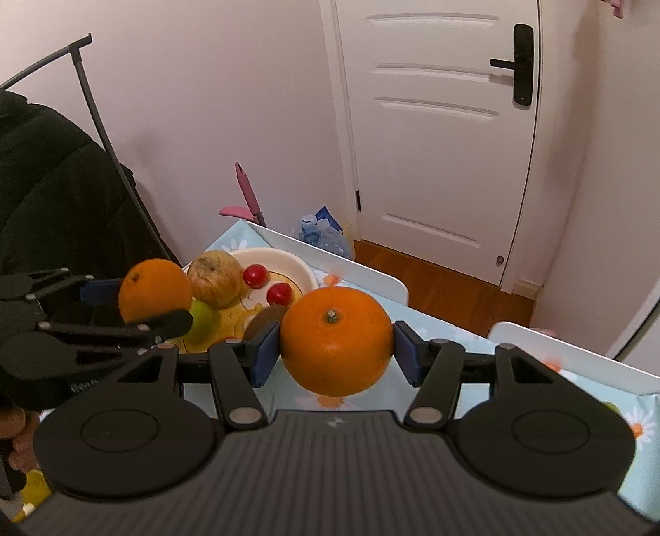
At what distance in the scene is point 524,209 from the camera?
1.005 m

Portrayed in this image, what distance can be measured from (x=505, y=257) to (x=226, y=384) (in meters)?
1.352

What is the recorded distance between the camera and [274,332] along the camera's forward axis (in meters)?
0.123

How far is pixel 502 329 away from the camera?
0.913 feet

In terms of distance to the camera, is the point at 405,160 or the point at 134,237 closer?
the point at 134,237

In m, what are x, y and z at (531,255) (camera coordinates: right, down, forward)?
(0.824, 0.008, 1.091)

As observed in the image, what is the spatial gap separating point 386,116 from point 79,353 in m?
1.253

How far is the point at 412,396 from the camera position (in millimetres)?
268

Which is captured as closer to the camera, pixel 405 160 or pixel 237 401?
pixel 237 401

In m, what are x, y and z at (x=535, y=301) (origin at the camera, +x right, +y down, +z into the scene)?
(0.904, 0.215, 1.153)

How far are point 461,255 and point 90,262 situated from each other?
1.380 meters

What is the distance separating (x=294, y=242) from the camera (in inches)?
16.42

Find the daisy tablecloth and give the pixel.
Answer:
[454, 334]

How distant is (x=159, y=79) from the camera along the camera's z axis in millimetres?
632

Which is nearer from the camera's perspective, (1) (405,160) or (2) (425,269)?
(1) (405,160)

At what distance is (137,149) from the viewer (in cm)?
66.2

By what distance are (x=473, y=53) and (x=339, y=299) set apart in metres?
1.052

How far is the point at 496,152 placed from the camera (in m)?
0.953
